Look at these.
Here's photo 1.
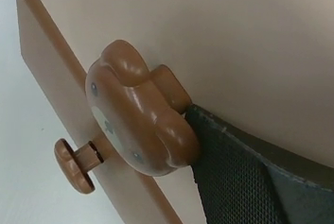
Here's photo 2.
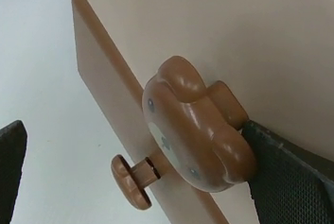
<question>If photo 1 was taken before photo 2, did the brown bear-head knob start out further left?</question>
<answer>yes</answer>
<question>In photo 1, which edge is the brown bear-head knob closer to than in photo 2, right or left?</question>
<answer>left</answer>
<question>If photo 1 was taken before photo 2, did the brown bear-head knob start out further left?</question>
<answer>yes</answer>
